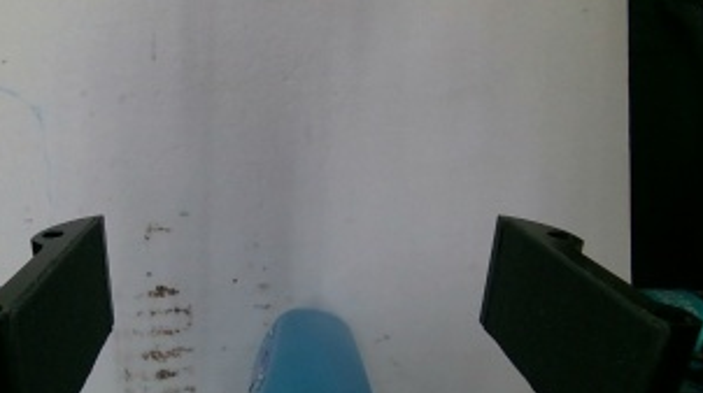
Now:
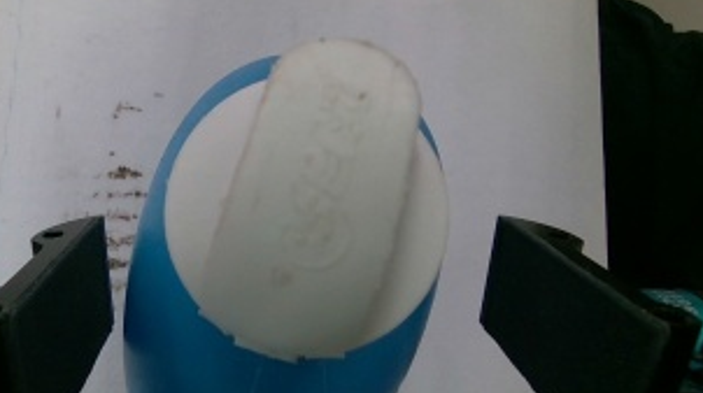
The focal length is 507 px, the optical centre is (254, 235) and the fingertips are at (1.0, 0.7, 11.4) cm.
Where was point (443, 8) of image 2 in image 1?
[459, 94]
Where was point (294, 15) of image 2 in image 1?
[308, 118]
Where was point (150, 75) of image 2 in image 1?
[174, 195]
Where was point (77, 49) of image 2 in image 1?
[103, 175]
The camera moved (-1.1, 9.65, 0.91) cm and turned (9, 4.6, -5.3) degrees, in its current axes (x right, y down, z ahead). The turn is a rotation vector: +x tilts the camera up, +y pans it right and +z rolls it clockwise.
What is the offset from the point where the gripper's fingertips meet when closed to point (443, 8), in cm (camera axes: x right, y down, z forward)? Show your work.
Match in image 1: (459, 94)
Lens distortion: small
Without the rotation = (459, 94) rotated by (-9, -4.6, 5.3) degrees = (416, 196)
Shift in y = 196 − 8 = 188 px
Pixels from centre = 196 − 235 = -39 px
Depth = (focal length × move down − pixels from centre × move ahead) ÷ shift = (507 × 9.65 − (-39) × 0.91) ÷ 188 = (4892.55 − (-35.49)) ÷ 188 = 4928.04 ÷ 188 = 26.2 cm
Right of the camera ≈ 9.9 cm
Down from the camera ≈ -11.9 cm
From the fingertips = (right, down, depth) − fingertips = (9.9, -11.9, 26.2) − (1.0, 0.7, 11.4) = (8.9, -12.6, 14.8) cm
Between the fingers? no
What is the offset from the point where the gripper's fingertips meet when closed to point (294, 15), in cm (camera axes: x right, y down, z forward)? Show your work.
Match in image 1: (308, 118)
Lens distortion: small
Without the rotation = (308, 118) rotated by (-9, -4.6, 5.3) degrees = (273, 203)
Shift in y = 203 − 15 = 188 px
Pixels from centre = 203 − 235 = -32 px
Depth = (focal length × move down − pixels from centre × move ahead) ÷ shift = (507 × 9.65 − (-32) × 0.91) ÷ 188 = (4892.55 − (-29.12)) ÷ 188 = 4921.67 ÷ 188 = 26.2 cm
Right of the camera = (x − centre x) × depth ÷ focal length = (294 − 254) × 26.2 ÷ 507 = 2.1 cm
Down from the camera = (y − centre y) × depth ÷ focal length = (15 − 235) × 26.2 ÷ 507 = -11.4 cm
From the fingertips = (right, down, depth) − fingertips = (2.1, -11.4, 26.2) − (1.0, 0.7, 11.4) = (1.1, -12.1, 14.8) cm
Between the fingers? no
